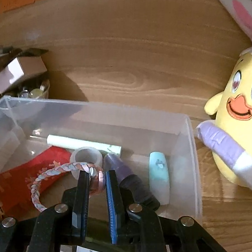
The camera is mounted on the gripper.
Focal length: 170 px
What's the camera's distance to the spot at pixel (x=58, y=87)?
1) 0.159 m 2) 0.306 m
2
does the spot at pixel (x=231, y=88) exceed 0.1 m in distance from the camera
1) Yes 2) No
1
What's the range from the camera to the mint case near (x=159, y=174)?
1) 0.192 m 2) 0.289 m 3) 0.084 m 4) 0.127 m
1
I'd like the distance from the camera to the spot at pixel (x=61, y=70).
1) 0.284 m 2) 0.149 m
1
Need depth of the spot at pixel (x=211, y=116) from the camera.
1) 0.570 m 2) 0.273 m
2
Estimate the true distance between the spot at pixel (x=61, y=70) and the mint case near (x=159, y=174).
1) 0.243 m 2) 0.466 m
1
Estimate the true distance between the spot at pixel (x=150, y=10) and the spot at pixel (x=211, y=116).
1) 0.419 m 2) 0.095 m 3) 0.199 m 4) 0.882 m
3
